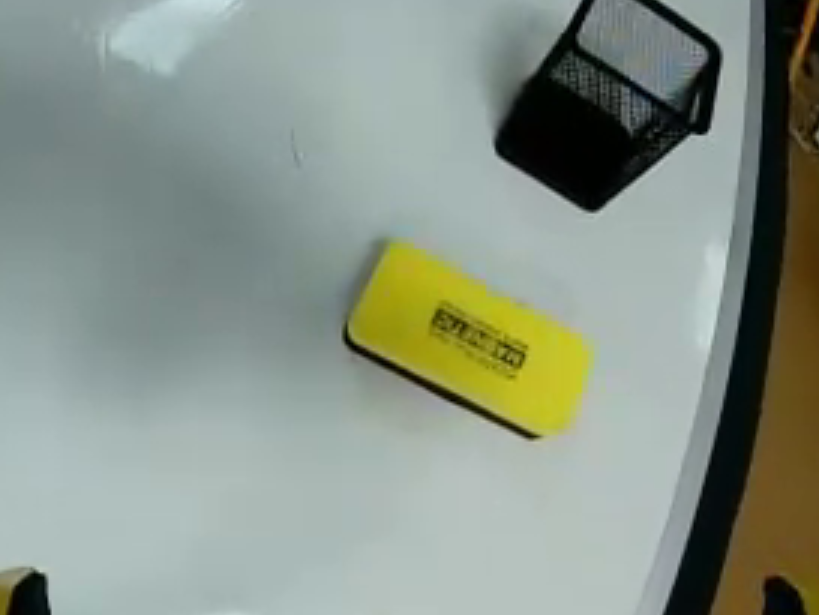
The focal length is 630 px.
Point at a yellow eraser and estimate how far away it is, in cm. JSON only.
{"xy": [427, 319], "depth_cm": 27.3}
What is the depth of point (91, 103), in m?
0.291
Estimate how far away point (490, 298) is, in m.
0.283
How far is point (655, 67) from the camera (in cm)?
30.6
